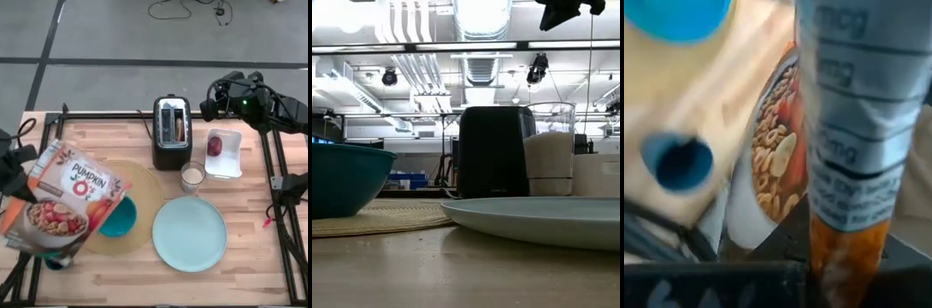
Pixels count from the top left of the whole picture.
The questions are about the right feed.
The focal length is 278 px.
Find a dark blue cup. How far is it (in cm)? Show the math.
Position in the image: (678, 162)
Opposite edges: (676, 133), (676, 193)
Size in pixels = 193 - 133 = 60 px
Real size ≈ 7.9 cm
Depth = focal length * real size / size in pixels = 278 * 7.9 / 60 = 36.6 cm
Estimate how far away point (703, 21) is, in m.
0.366
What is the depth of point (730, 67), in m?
0.470
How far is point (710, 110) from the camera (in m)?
0.466
